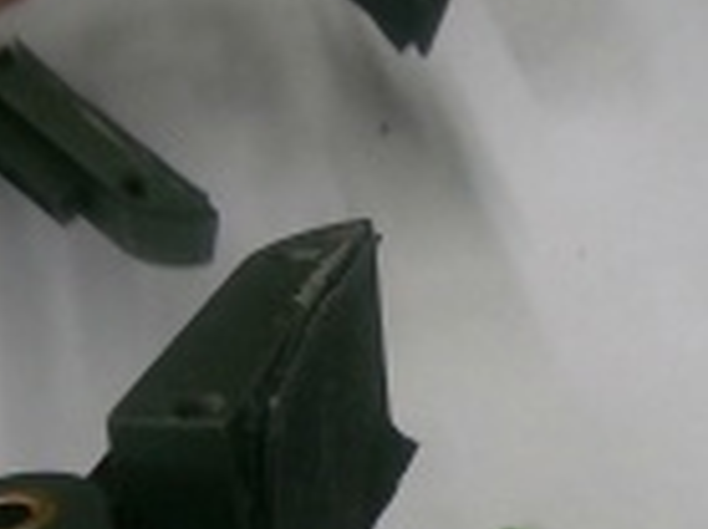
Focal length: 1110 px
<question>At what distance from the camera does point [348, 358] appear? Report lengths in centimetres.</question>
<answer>9.5</answer>
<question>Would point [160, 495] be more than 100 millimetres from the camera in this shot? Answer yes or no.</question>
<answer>No.</answer>
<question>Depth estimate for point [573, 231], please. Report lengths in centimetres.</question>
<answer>20.6</answer>
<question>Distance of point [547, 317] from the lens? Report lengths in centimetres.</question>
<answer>19.6</answer>
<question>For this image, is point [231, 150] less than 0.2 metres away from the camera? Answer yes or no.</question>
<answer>No.</answer>
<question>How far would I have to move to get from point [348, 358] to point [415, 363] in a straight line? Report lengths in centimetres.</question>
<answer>11.2</answer>
